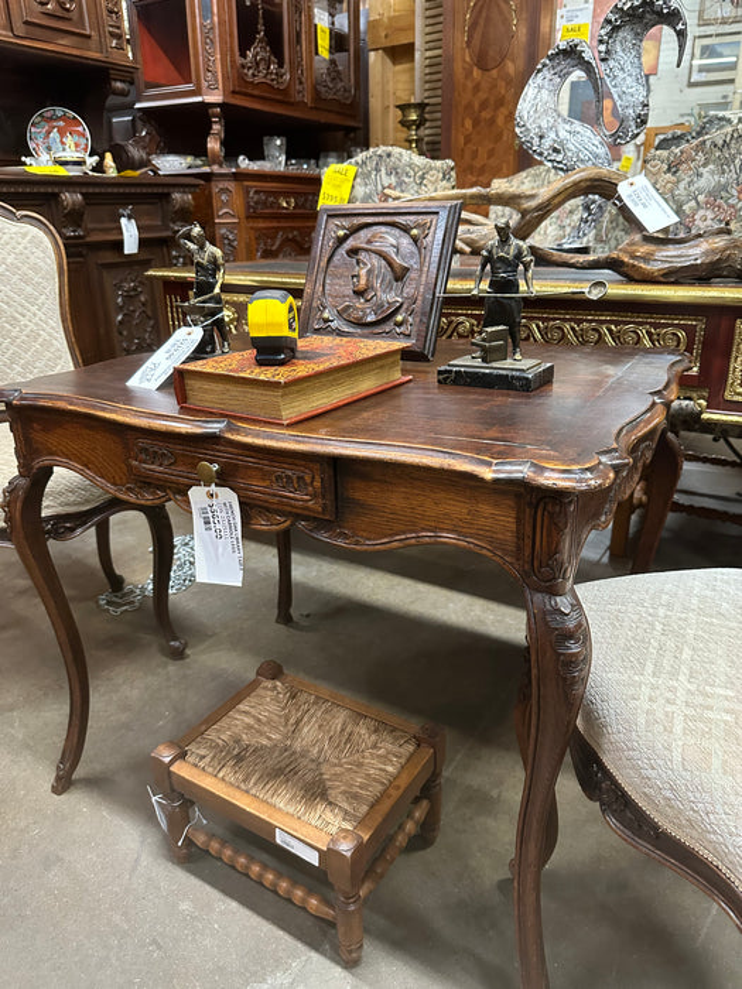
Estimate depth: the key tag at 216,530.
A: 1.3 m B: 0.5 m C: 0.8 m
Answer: A
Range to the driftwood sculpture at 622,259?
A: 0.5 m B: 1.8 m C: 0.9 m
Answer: B
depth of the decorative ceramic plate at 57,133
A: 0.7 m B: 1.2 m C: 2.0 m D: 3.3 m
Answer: D
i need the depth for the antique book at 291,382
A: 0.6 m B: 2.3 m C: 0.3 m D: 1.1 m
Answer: D
